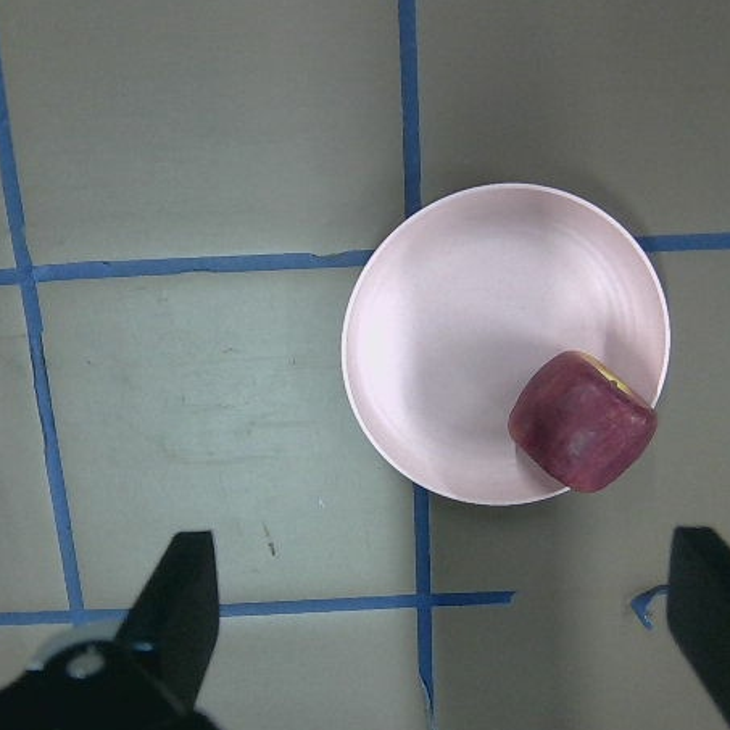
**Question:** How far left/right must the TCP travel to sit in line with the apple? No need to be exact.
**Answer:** right by 9 centimetres

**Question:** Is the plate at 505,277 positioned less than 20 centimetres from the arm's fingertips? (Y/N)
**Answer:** N

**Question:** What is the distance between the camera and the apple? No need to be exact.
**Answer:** 41 centimetres

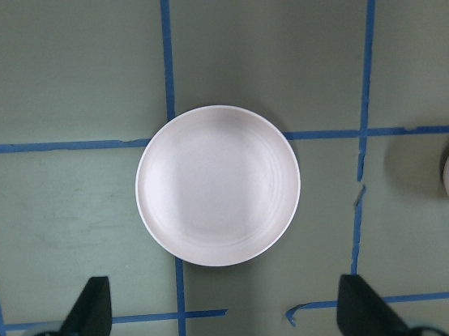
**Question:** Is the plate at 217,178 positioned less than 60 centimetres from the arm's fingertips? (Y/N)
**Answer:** Y

